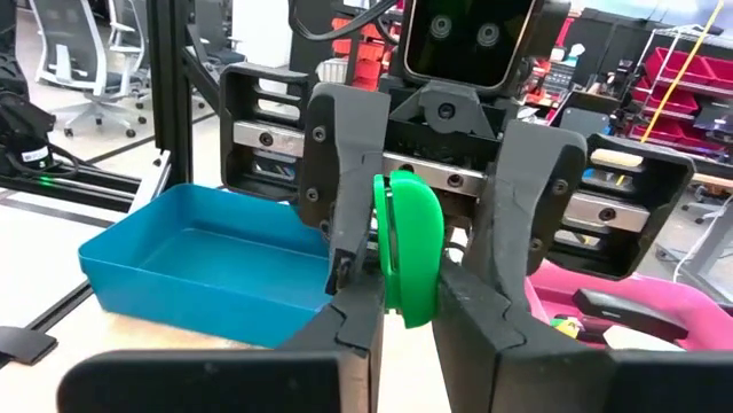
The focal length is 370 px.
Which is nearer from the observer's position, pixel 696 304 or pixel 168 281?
pixel 168 281

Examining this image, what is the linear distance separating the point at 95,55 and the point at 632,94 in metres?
5.022

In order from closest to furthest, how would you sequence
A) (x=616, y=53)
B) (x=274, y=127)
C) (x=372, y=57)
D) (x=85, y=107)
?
(x=274, y=127) < (x=372, y=57) < (x=85, y=107) < (x=616, y=53)

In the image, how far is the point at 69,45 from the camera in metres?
2.850

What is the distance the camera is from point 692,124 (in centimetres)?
392.9

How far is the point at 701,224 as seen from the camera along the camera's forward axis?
3337 millimetres

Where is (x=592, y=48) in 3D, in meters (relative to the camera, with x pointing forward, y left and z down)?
(3.939, -2.408, -1.714)

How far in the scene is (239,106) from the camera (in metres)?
0.156

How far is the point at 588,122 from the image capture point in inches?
72.67

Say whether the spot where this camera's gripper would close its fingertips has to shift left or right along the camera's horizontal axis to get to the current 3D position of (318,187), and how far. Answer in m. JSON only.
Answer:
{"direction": "left", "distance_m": 0.030}

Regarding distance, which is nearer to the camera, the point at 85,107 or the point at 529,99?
the point at 529,99

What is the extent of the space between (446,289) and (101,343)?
0.376 meters

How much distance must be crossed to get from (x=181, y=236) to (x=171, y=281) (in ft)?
0.589

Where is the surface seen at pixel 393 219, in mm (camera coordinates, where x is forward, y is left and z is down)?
(93, -6, 3)

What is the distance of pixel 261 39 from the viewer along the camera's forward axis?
14.417 ft

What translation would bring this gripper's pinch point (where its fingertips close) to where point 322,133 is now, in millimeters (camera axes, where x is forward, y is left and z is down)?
(27, 28, -46)

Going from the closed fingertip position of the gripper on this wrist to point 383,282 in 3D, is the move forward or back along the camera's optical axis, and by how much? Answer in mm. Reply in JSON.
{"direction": "back", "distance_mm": 23}

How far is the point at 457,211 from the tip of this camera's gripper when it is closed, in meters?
0.054

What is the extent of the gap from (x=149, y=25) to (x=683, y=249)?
141.98 inches

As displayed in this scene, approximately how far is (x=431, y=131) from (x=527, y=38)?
2.05 inches

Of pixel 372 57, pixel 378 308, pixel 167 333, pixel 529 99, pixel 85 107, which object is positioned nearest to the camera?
pixel 378 308

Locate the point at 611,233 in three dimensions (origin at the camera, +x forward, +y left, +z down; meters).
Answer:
(0.155, -0.102, 0.011)

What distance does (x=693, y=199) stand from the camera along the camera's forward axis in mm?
4013

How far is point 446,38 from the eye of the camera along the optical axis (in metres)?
0.152

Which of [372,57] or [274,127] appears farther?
[372,57]

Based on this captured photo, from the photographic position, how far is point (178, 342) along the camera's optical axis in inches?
13.74

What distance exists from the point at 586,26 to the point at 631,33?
0.446 meters
